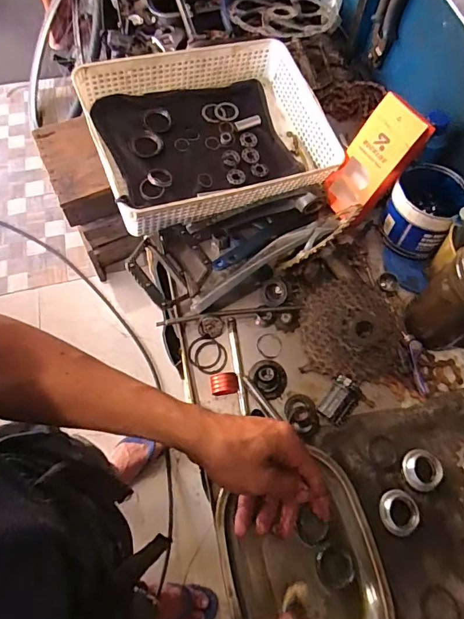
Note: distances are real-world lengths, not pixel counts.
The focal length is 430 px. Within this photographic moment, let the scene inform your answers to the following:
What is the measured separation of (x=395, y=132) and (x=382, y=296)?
0.719 feet

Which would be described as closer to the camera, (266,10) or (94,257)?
(266,10)

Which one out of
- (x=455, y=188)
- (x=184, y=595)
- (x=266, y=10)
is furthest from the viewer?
(x=184, y=595)

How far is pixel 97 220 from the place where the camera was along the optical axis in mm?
1311

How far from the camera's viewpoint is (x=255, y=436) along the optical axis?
41.2cm

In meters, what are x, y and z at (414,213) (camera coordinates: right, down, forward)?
(0.241, -0.130, 0.541)

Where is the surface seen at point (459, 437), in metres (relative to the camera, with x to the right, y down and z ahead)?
(0.280, 0.149, 0.540)

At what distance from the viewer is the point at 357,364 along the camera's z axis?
0.551 metres

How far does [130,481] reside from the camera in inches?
51.11

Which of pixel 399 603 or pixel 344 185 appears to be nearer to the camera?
pixel 399 603

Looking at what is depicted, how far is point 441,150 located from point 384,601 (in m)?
0.530

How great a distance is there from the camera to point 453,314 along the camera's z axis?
1.570ft

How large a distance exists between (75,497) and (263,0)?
0.855 metres

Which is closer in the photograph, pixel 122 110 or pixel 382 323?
pixel 382 323

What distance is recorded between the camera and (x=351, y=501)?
511 mm

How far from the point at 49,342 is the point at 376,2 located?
693mm

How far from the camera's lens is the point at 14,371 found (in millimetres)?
385

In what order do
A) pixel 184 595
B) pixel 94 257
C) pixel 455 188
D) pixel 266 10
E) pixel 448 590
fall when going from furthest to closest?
pixel 94 257, pixel 184 595, pixel 266 10, pixel 455 188, pixel 448 590

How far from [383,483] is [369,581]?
9.6cm

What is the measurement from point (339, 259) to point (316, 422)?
0.208 m

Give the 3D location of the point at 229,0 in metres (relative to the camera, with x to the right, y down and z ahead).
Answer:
(-0.004, -0.604, 0.764)

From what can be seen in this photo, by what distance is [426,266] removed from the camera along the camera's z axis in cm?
61.1

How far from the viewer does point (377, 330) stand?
0.525 metres
